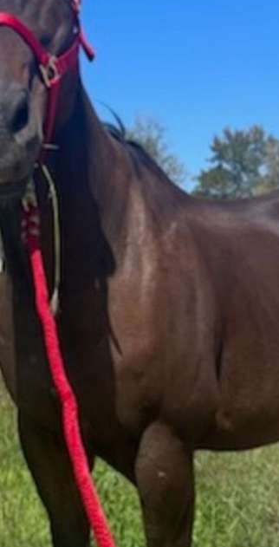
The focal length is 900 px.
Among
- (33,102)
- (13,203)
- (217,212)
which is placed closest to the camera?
(33,102)

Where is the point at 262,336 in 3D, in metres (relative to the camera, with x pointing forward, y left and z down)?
(3.25, -0.45, 0.23)

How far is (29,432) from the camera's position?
2.86 m

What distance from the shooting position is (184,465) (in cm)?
274

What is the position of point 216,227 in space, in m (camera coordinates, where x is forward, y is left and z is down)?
(3.36, -0.28, -0.17)

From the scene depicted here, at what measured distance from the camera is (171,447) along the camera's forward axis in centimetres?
269

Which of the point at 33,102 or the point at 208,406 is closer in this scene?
the point at 33,102

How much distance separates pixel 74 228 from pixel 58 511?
991 mm

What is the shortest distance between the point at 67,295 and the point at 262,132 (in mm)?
57124

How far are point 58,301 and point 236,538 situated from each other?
8.33 ft

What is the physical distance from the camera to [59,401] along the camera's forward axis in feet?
8.66

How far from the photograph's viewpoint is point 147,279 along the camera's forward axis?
2.69m

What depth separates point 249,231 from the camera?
11.7 feet

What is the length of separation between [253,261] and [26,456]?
113 centimetres

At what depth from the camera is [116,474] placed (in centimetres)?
491

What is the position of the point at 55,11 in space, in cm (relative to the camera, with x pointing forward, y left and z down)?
(225, 21, -65)

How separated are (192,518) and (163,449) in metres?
0.32

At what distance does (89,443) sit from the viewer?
2.75 meters

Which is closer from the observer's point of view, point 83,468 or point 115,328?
point 83,468

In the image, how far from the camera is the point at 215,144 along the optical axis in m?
59.7

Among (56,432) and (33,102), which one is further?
(56,432)

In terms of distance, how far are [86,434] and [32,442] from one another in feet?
0.85

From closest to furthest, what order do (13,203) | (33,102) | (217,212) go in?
(33,102), (13,203), (217,212)
